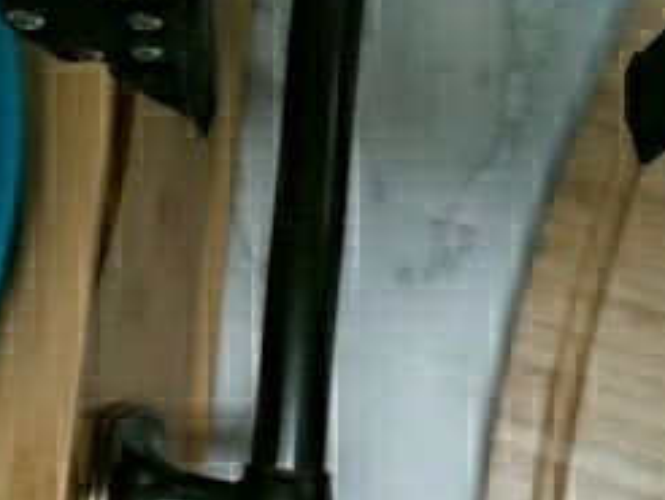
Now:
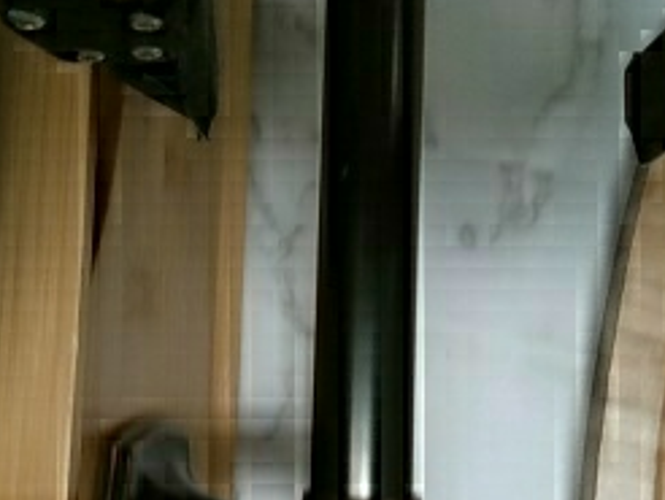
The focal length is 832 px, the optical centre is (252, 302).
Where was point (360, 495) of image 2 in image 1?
[286, 466]
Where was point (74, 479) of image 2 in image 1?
[75, 437]
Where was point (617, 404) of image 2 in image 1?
[508, 417]
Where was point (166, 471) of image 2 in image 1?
[144, 444]
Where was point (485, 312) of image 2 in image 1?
[414, 339]
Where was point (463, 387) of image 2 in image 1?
[393, 399]
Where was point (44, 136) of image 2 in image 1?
[70, 192]
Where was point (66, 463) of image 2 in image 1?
[70, 424]
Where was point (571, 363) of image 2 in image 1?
[480, 385]
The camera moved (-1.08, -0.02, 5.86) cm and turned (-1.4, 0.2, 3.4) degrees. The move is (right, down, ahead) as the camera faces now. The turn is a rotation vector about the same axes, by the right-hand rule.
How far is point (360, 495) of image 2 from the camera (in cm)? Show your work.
Same point in image 1: (286, 466)
Lens distortion: small
With the camera's turn undone = (286, 466) rotated by (1.4, -0.2, -3.4) degrees = (292, 443)
Parallax in x = 292 − 360 = -68 px
Pixels from centre = 292 − 252 = 40 px
Depth = (focal length × move right − pixels from centre × move ahead) / parallax = (832 × (-1.08) − 40 × 5.86) / (-68) = (-898.56 − 234.4) / (-68) = -1132.96 / (-68) = 16.7 cm
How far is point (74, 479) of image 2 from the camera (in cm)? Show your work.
Same point in image 1: (75, 437)
Lens distortion: small
With the camera's turn undone = (75, 437) rotated by (1.4, -0.2, -3.4) degrees = (80, 427)
Parallax in y = 427 − 479 = -52 px
Pixels from centre = 427 − 302 = 125 px
Depth = (focal length × move down − pixels from centre × move ahead) / parallax = (832 × (-0.02) − 125 × 5.86) / (-52) = (-16.64 − 732.5) / (-52) = -749.14 / (-52) = 14.4 cm
